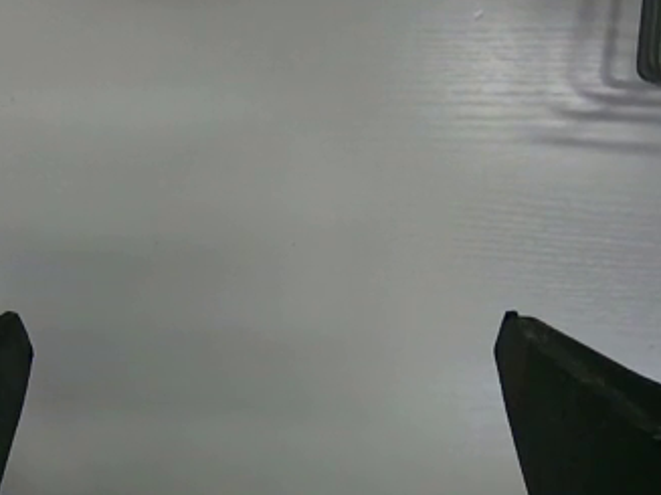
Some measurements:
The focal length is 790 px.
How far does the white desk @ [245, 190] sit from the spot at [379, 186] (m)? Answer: 0.057
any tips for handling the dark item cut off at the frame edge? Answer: Move the camera to get all of it in view before trying to grasp it.
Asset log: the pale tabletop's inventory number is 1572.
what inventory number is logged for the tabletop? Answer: 1572
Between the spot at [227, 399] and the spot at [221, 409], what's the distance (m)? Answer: 0.006
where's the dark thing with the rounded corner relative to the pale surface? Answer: on or just above it, top right
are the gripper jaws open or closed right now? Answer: open
